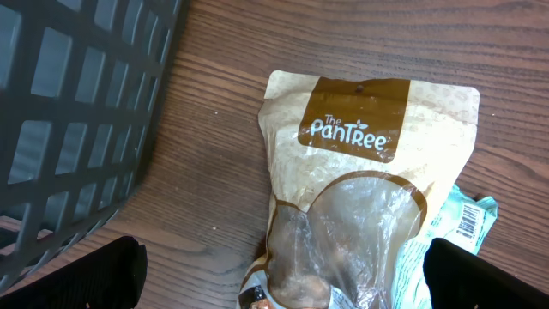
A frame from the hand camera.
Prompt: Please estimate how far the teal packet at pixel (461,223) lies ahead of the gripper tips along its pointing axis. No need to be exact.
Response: 10cm forward.

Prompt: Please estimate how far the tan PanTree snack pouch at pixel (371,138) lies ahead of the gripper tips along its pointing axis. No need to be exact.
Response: 11cm forward.

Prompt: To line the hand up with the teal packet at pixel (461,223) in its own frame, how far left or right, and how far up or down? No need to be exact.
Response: Shift 15cm right and 7cm down.

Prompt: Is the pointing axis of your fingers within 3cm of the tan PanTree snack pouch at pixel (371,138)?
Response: No

